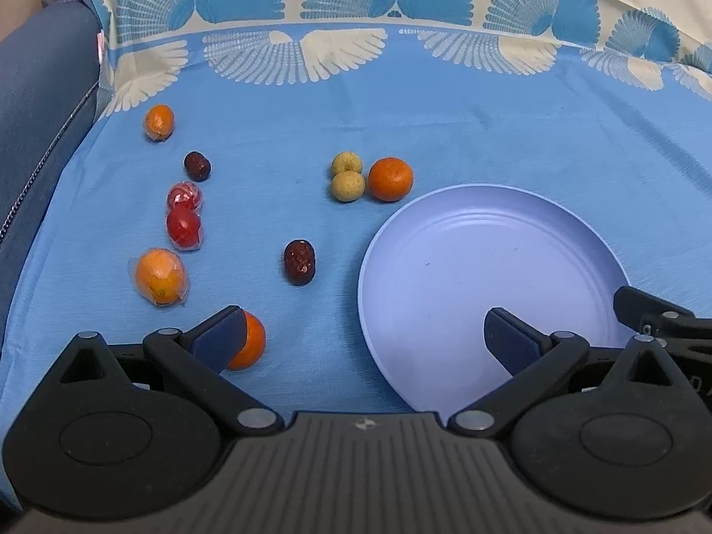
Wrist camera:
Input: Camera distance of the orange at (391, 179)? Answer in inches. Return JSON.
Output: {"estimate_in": 12.0}
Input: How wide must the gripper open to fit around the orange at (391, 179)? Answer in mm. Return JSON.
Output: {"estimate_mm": 38}
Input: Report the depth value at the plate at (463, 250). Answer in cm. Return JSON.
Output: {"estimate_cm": 27.6}
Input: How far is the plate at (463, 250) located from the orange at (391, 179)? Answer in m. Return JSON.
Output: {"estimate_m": 0.083}
